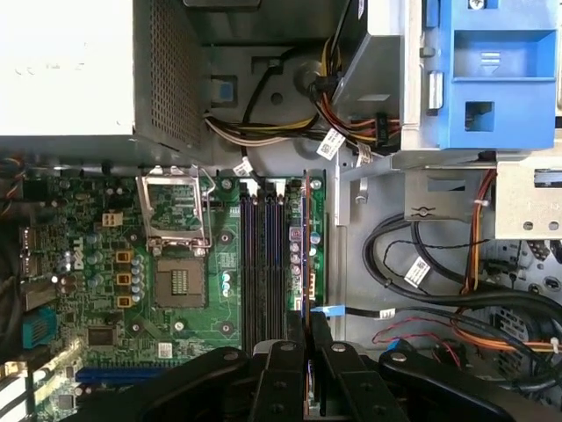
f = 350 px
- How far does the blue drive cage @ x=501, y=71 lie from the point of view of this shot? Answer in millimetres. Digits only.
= 130
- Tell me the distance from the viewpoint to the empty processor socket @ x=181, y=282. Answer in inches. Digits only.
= 11.2
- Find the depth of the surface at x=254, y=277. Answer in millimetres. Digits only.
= 281
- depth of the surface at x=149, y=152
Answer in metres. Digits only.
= 0.193
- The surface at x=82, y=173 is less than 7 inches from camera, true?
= nope
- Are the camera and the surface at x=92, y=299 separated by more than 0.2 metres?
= yep
